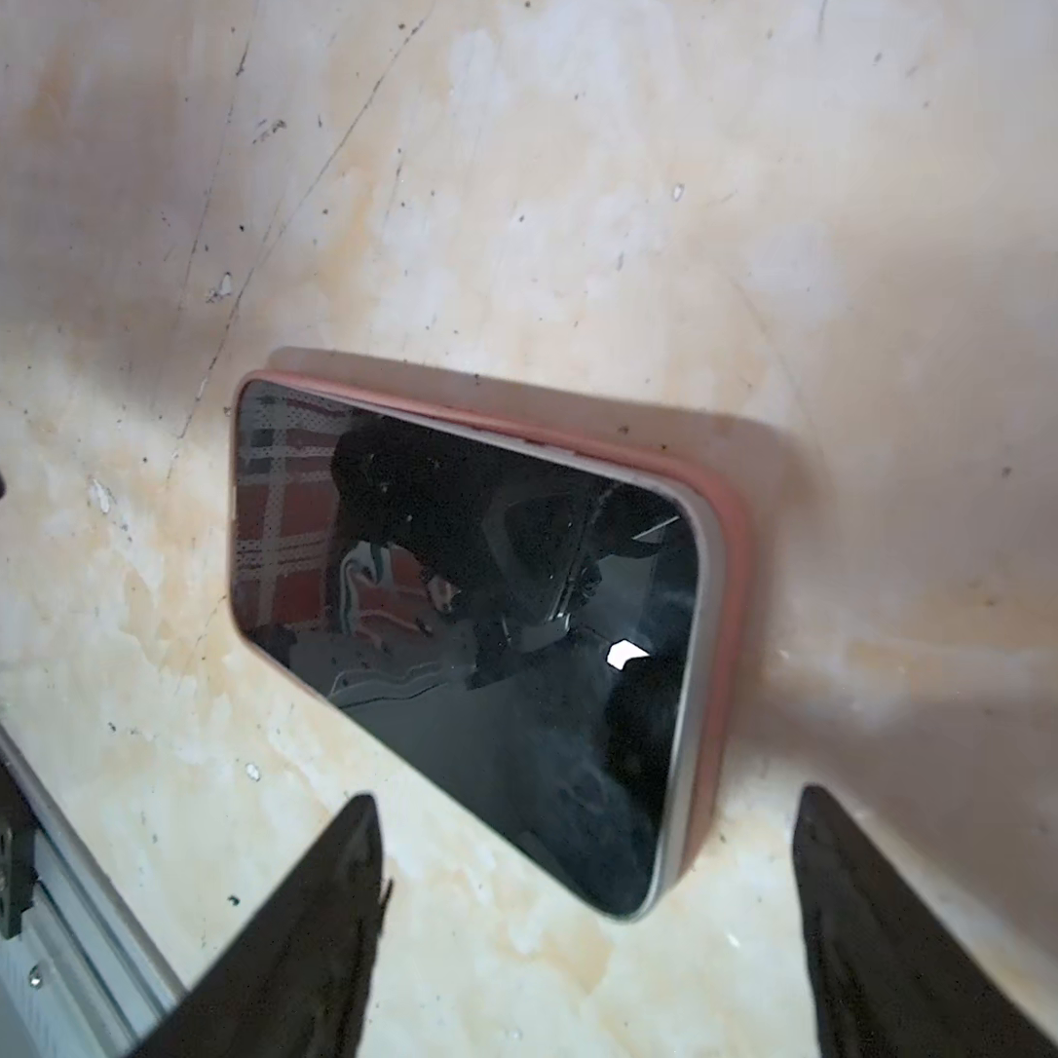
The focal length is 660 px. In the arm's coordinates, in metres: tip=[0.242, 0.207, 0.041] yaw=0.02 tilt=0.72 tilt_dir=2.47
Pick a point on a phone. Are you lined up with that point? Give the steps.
Phone: at (493, 581)
Spot straight below the gripper: (634, 782)
Gap right in the picture ≈ -0.030 m
Gap up in the picture ≈ 0.028 m
Picture right, in the arm's axes = (cos(yaw), sin(yaw)) = (cos(0.02), sin(0.02)) = (1.000, 0.020)
Picture up, in the arm's axes = (-sin(yaw), cos(yaw)) = (-0.020, 1.000)
Move = gap right × picture right + gap up × picture up = -0.030 × (1.000, 0.020) + 0.028 × (-0.020, 1.000) = (-0.031, 0.027) m
Goal = tip + move = (0.242, 0.207) + (-0.031, 0.027) = (0.211, 0.234) m
Length of the move = √((-0.031)² + 0.027²) = 0.041 m
Lined up (within 0.02 m)? 0.041 ≥ 0.02, so no
